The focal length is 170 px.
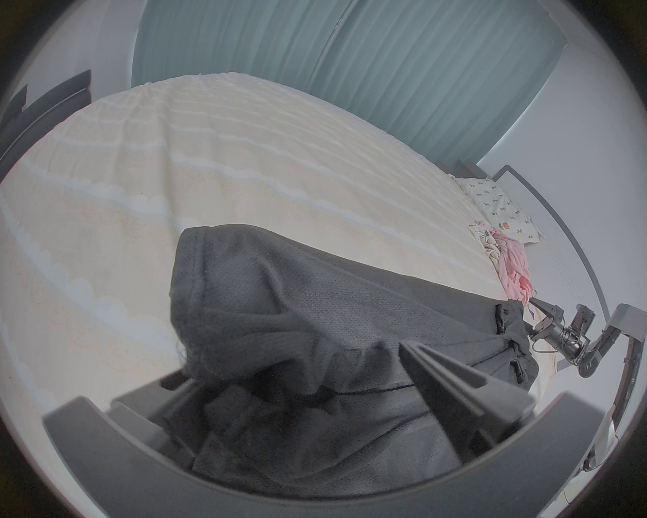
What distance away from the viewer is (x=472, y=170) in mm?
1173

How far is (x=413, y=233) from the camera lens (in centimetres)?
23.1

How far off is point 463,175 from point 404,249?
5.927ft

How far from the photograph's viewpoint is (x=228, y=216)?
0.121 m

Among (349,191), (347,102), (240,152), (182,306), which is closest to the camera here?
(182,306)

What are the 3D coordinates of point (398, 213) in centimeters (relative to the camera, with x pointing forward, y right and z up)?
(24.6, 11.4, 6.9)

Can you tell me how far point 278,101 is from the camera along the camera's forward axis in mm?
390

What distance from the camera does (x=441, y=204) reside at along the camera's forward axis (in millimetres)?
420

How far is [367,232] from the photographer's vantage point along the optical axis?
0.598 feet

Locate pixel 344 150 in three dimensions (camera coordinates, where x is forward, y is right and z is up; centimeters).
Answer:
(30.7, 4.2, 21.2)

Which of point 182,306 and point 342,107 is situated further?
point 342,107

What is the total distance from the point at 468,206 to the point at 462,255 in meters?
0.673

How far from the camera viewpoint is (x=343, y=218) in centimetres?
17.9

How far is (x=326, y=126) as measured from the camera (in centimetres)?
37.6

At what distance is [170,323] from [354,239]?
156mm

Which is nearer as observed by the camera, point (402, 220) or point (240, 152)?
point (240, 152)

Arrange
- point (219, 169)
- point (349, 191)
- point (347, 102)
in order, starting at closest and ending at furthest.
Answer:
point (219, 169) → point (349, 191) → point (347, 102)

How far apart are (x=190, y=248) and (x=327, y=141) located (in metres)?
0.322

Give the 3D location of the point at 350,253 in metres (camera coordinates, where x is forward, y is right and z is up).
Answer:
(0.154, 0.025, 0.006)

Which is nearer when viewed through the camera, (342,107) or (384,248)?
(384,248)

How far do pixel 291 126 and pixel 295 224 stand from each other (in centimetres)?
26.8

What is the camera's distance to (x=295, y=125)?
0.954 feet

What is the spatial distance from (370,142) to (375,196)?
1.163 ft
